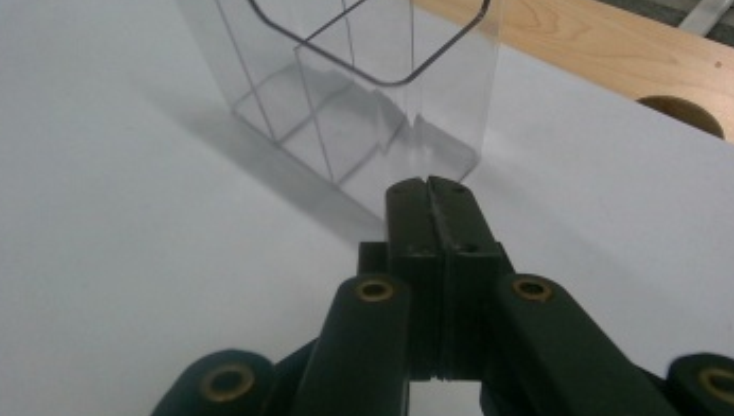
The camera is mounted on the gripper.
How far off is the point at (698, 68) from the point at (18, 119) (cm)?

39.4 centimetres

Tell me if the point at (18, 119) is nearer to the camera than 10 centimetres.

No

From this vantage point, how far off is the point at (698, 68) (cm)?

26.0 centimetres

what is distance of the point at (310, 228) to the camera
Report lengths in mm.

206 millimetres

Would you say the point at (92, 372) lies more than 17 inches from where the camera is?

No

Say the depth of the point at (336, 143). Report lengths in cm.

17.9 centimetres

